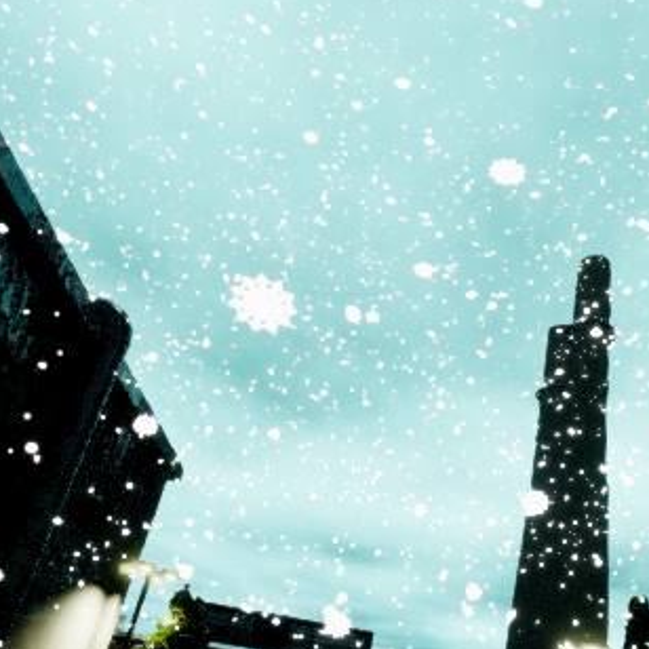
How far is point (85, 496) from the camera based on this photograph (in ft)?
90.1

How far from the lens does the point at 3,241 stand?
21089 mm

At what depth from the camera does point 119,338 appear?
79.9 feet

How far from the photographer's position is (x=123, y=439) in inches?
1180

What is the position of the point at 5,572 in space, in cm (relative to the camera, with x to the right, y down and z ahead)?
(-883, 719, 1958)

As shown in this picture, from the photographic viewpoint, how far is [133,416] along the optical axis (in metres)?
29.1

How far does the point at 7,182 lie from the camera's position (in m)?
19.3

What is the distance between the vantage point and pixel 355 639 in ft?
112

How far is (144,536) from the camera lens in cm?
3214

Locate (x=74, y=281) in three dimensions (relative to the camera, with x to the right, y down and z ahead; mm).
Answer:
(-7398, -925, 22892)

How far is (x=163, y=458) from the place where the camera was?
32.3m
